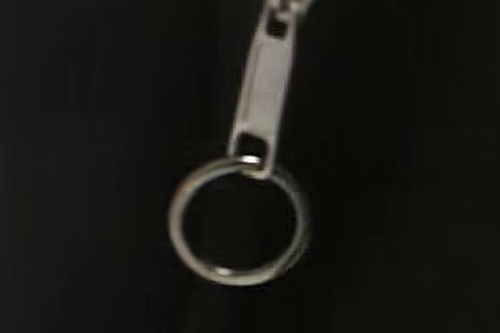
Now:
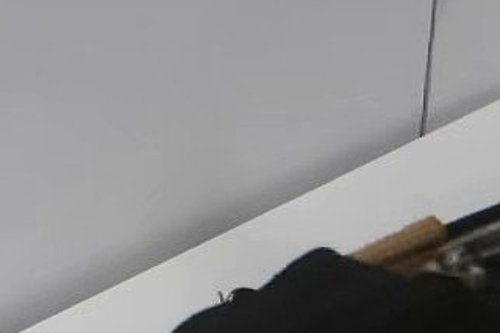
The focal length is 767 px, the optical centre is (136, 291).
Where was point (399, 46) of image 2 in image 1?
out of view
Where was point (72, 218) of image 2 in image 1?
out of view
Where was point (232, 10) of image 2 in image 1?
out of view
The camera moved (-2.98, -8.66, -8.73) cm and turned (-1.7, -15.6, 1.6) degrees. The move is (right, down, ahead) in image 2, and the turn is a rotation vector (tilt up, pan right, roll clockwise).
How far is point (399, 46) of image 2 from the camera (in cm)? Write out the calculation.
Same point in image 1: out of view, so can't triangulate
Depth by eye ≈ 53.1 cm
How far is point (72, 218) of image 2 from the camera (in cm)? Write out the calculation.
Same point in image 1: out of view, so can't triangulate
Depth by eye ≈ 47.1 cm
